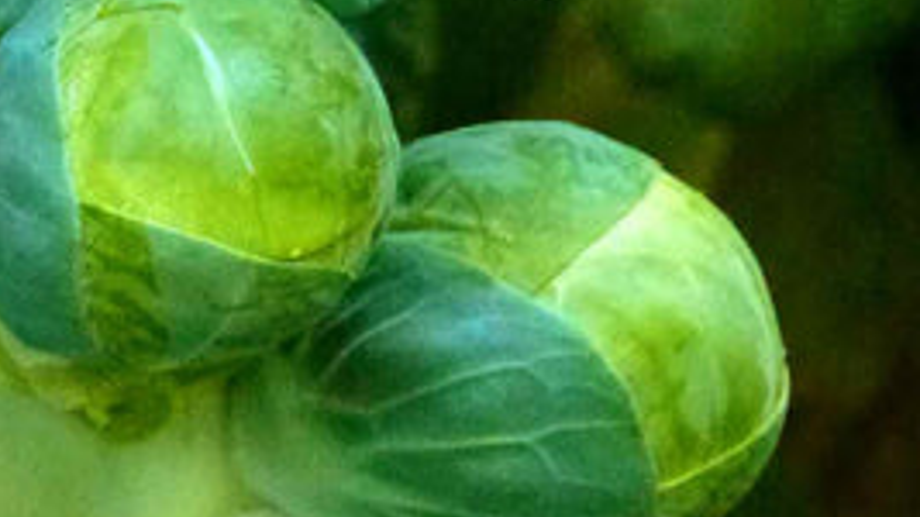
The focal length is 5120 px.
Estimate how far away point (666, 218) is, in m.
0.343
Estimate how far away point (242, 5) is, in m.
0.324
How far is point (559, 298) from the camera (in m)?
0.336
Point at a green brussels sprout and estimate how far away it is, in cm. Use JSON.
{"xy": [525, 370], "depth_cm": 33.4}
